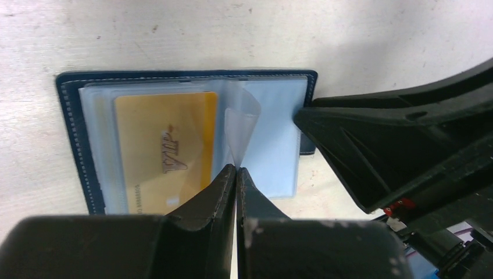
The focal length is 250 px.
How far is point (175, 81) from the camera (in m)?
0.14
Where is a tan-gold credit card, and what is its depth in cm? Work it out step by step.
Position in the image: (167, 122)
Edges: (121, 156), (212, 151)
Size in pixels = sqrt((212 - 121)**2 + (156 - 151)**2) = 91 px
Real size ~ 5.6 cm
Distance from the camera = focal length * real size / size in pixels = 250 * 5.6 / 91 = 15.4 cm
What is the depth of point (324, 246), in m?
0.03
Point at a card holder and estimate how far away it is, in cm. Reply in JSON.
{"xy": [279, 89], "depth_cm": 17.5}
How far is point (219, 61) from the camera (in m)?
0.15
